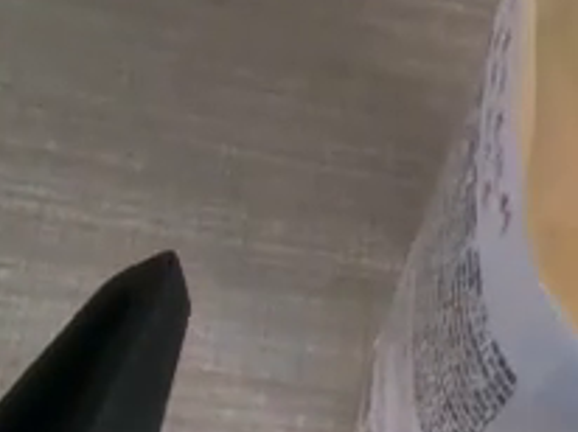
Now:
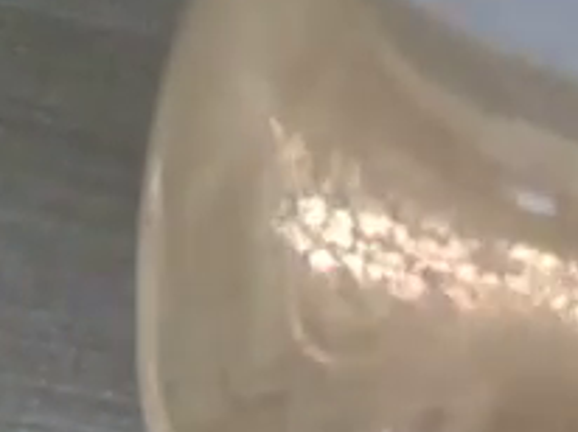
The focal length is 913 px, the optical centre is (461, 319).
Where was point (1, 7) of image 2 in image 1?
out of view
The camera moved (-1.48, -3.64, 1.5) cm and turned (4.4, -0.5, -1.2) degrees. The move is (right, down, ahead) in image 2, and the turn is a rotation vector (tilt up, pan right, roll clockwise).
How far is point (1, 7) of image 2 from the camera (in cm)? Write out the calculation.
Same point in image 1: out of view, so can't triangulate
Estimated depth ≈ 19.3 cm
